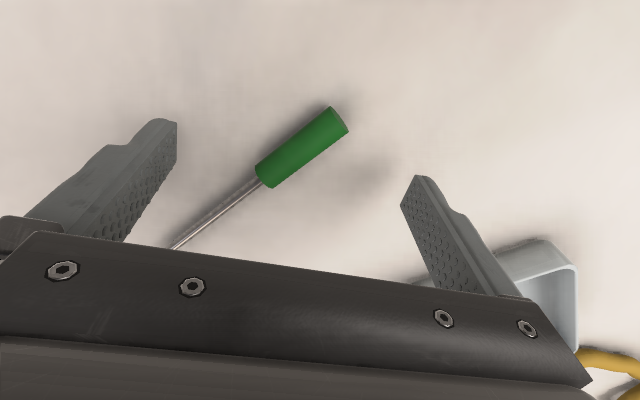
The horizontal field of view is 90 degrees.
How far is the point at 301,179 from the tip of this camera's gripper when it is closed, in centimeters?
3.2

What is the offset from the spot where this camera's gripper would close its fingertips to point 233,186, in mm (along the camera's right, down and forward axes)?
(-40, 8, 32)

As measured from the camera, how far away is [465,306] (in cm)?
7.1

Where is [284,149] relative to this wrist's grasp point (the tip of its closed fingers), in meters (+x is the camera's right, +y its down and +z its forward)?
(-0.008, -0.010, 0.007)

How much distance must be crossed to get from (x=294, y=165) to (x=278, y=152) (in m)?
0.01

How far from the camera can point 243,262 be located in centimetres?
6.5

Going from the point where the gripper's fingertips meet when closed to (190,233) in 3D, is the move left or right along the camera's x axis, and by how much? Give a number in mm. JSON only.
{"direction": "left", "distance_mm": 67}

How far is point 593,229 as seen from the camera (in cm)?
21.8

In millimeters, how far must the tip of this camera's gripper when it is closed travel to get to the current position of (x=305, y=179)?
32

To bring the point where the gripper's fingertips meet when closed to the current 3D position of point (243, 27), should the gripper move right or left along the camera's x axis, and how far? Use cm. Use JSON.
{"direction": "left", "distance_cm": 2.4}

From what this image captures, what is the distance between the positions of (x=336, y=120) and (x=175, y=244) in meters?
0.12

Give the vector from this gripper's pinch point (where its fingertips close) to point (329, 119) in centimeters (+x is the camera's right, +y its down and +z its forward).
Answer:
(1.4, -2.2, -0.2)

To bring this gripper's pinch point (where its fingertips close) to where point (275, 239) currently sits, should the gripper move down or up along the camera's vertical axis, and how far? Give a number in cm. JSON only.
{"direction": "down", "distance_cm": 4.1}

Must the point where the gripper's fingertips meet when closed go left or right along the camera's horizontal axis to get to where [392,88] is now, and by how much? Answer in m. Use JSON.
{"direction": "right", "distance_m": 0.045}

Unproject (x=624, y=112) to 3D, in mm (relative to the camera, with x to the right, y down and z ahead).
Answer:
(163, -47, 170)

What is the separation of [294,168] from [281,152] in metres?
0.01

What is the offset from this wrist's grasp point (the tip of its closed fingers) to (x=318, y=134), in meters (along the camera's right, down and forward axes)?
(0.009, -0.016, 0.001)

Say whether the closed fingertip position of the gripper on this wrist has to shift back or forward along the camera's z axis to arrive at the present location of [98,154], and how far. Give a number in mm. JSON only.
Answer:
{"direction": "back", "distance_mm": 50}

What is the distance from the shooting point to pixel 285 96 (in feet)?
0.51

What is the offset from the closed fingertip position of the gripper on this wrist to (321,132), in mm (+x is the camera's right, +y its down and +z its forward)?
(10, -17, 0)
